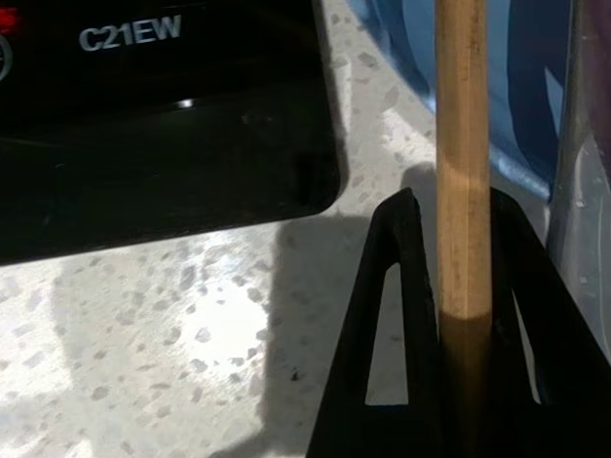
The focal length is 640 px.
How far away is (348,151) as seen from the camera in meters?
0.148

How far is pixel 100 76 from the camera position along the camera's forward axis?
5.65 inches

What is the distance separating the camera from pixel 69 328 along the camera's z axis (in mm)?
158

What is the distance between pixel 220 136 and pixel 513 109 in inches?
2.55

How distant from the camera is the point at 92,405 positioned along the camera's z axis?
158mm

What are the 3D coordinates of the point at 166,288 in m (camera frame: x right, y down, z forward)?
(-0.033, 0.014, 0.155)

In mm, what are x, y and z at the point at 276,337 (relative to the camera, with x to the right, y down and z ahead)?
(-7, 26, 152)

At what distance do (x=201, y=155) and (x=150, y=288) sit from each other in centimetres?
3.6

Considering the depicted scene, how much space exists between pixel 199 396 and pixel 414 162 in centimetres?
7.6

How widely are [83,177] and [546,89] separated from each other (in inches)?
4.10

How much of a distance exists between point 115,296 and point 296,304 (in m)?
0.043

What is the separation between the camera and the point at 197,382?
0.154 metres

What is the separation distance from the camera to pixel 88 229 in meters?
0.146

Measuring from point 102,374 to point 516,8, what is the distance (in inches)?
5.07

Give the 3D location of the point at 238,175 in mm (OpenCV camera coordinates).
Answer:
(-15, -11, 142)

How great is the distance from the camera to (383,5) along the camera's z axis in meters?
0.136

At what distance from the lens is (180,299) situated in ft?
0.507

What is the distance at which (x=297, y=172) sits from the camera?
141mm
